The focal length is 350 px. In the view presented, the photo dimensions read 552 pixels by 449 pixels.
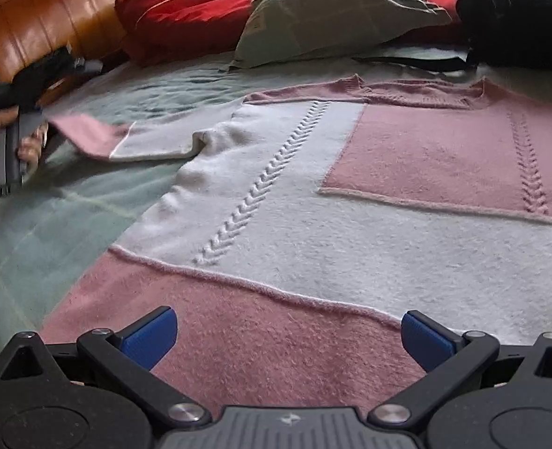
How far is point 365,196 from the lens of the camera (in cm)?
26.1

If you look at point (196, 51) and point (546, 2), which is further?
point (196, 51)

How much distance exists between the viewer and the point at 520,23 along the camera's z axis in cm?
38.1

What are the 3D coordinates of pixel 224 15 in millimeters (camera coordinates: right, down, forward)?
(-146, -565, 818)

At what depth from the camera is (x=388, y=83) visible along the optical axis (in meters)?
0.446

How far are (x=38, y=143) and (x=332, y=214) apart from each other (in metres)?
0.343

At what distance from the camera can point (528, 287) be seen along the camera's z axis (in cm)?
16.9

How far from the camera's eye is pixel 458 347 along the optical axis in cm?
8.5

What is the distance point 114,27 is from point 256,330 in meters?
1.476

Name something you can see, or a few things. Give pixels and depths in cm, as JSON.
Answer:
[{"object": "bed", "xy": [45, 228], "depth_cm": 34.6}, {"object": "sweater", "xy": [396, 209], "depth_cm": 24.6}]

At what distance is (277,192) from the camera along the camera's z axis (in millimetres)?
291

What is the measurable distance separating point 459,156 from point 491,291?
14.7 cm

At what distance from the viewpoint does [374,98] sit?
0.408 meters

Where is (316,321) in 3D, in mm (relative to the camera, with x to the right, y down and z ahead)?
(23, 54, 191)

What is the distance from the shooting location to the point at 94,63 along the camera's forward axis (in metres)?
0.384

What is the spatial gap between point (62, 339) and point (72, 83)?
1225 mm

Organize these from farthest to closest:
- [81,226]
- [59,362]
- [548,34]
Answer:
[548,34] > [81,226] > [59,362]

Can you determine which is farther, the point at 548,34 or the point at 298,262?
the point at 548,34
